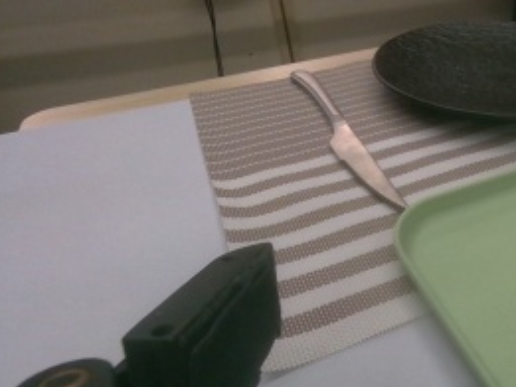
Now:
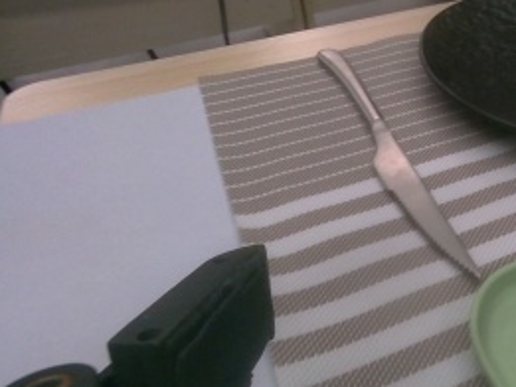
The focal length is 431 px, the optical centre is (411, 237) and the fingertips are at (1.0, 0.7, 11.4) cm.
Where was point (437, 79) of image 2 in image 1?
[386, 82]
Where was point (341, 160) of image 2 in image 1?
[304, 144]
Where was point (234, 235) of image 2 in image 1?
[211, 195]
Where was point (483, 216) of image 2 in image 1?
[418, 175]
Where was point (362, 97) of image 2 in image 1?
[325, 101]
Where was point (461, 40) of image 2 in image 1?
[410, 58]
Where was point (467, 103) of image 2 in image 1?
[410, 96]
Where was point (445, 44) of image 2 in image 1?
[396, 60]
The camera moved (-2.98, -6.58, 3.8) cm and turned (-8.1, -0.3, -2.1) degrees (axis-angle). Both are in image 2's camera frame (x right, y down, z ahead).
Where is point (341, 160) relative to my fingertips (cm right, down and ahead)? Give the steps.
Same point in image 1: (304, 144)
Lens distortion: small
With the camera's turn undone = (304, 144) rotated by (8.1, 0.3, 2.1) degrees = (307, 74)
Parallax in y = 74 - 160 = -86 px
Pixels from centre = 74 - 237 = -163 px
Depth = (focal length * move down - pixels from centre * move ahead) / parallax = (431 * (-6.58) - (-163) * 3.8) / (-86) = (-2835.98 - (-619.4)) / (-86) = -2216.58 / (-86) = 25.8 cm
Right of the camera = (x - centre x) * depth / focal length = (341 - 411) * 25.8 / 431 = -4.2 cm
Down from the camera = (y - centre y) * depth / focal length = (160 - 237) * 25.8 / 431 = -4.6 cm
From the fingertips = (right, down, depth) - fingertips = (-4.2, -4.6, 25.8) - (1.0, 0.7, 11.4) = (-5.2, -5.3, 14.4) cm
Between the fingers? no
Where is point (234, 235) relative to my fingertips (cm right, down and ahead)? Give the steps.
Same point in image 1: (211, 195)
Lens distortion: small
With the camera's turn undone = (211, 195) rotated by (8.1, 0.3, 2.1) degrees = (212, 125)
Parallax in y = 125 - 235 = -110 px
Pixels from centre = 125 - 237 = -112 px
Depth = (focal length * move down - pixels from centre * move ahead) / parallax = (431 * (-6.58) - (-112) * 3.8) / (-110) = (-2835.98 - (-425.6)) / (-110) = -2410.38 / (-110) = 21.9 cm
Right of the camera = (x - centre x) * depth / focal length = (234 - 411) * 21.9 / 431 = -9.0 cm
Down from the camera = (y - centre y) * depth / focal length = (235 - 237) * 21.9 / 431 = -0.1 cm
From the fingertips = (right, down, depth) - fingertips = (-9.0, -0.1, 21.9) - (1.0, 0.7, 11.4) = (-10.0, -0.8, 10.5) cm
Between the fingers? no
